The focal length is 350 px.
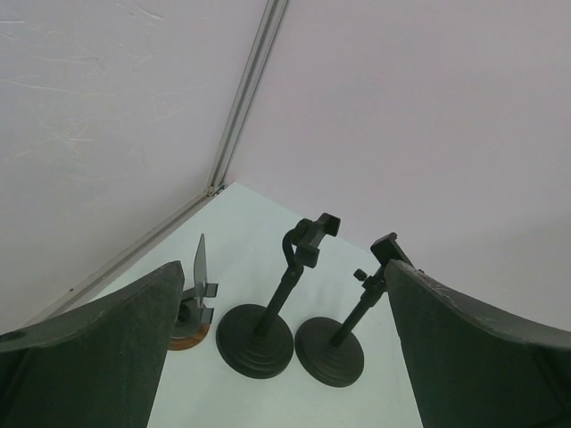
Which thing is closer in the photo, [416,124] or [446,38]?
[446,38]

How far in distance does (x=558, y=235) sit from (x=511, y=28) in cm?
40.0

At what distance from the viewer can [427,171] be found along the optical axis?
2.279ft

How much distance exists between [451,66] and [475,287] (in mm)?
474

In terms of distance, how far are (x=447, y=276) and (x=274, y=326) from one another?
1.538 feet

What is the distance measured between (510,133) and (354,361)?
48.7cm

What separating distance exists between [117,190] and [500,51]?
0.64 metres

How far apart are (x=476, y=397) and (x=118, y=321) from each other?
0.292 ft

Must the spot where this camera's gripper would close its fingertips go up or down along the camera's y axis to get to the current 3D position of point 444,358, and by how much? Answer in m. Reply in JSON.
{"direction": "down", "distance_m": 0.020}

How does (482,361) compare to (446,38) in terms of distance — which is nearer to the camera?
(482,361)

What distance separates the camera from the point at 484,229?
2.338 feet

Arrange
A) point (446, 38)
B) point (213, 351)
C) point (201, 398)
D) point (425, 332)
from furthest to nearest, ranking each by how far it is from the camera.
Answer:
point (446, 38) > point (213, 351) > point (201, 398) > point (425, 332)

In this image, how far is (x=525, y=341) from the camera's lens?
63 millimetres

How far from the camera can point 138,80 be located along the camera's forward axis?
405mm

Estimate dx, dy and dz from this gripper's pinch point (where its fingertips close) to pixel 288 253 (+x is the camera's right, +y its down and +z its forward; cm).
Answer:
(0.2, 2.5, 25.7)

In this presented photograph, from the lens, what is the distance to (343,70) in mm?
657

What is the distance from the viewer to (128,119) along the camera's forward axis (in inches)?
16.73

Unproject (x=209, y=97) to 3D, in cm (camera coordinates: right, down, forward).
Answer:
(-13.6, -20.5, 59.7)

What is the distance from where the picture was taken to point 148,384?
0.11 metres

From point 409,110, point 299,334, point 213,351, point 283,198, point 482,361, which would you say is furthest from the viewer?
point 283,198

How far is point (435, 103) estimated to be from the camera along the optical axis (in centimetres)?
63.7

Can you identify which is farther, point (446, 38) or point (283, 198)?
point (283, 198)

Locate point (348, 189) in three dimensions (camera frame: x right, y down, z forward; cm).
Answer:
(13.0, -6.0, 75.8)

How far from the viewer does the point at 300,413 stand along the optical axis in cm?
43.5

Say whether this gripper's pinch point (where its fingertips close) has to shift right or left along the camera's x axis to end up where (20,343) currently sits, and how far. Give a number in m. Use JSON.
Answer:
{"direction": "left", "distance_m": 0.050}

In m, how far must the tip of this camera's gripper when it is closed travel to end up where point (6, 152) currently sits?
0.29

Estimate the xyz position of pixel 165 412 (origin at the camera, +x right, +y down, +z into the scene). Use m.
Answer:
(-0.134, 0.213, 0.376)
